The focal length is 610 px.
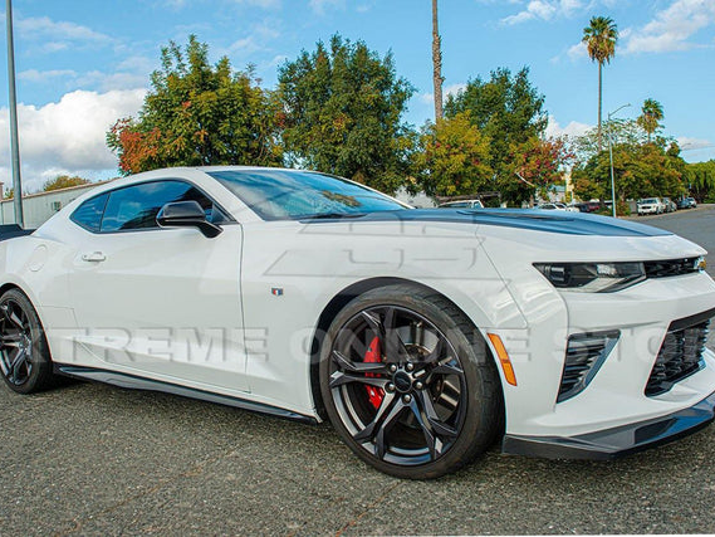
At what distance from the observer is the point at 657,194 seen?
64576mm

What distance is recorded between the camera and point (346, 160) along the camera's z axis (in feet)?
105

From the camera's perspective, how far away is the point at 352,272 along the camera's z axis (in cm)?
250

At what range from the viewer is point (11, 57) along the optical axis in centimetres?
1299

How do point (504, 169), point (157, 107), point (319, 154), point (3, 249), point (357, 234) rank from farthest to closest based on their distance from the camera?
point (504, 169)
point (319, 154)
point (157, 107)
point (3, 249)
point (357, 234)

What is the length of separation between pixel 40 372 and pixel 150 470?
169cm

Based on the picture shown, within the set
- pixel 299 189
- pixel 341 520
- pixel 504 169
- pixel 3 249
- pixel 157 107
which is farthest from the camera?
pixel 504 169

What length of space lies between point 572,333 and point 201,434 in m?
1.92

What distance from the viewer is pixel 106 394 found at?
4.00m

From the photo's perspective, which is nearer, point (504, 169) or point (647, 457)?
point (647, 457)

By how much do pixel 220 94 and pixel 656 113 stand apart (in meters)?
64.7

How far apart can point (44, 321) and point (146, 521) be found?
6.91 feet

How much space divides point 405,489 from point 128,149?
16.7 m

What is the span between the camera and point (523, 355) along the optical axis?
2143 mm

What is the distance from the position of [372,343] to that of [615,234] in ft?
3.50

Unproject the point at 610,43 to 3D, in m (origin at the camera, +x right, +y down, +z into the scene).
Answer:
(21.08, -18.78, 50.84)

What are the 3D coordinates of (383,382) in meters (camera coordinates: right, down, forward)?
(0.11, 0.46, 2.44)

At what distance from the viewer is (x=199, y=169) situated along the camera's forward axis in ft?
11.3

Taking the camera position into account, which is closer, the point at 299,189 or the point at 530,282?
the point at 530,282

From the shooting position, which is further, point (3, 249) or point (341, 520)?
point (3, 249)

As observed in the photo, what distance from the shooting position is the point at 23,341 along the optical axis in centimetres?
403

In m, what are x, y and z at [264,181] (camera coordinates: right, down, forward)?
(-0.51, -0.48, 3.40)

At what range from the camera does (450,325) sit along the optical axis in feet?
7.34
